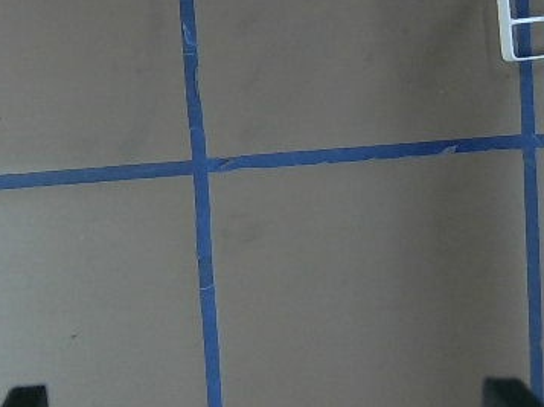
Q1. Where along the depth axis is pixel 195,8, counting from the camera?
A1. Pixel 195,8 sits about 46.9 cm away.

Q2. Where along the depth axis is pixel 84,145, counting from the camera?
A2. Pixel 84,145 sits about 46.8 cm away.

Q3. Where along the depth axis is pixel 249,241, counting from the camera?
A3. Pixel 249,241 sits about 49.8 cm away.

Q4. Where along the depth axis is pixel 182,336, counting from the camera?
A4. Pixel 182,336 sits about 49.8 cm away.

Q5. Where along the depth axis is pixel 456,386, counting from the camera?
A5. Pixel 456,386 sits about 54.1 cm away.

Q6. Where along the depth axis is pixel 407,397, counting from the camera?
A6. Pixel 407,397 sits about 53.5 cm away.

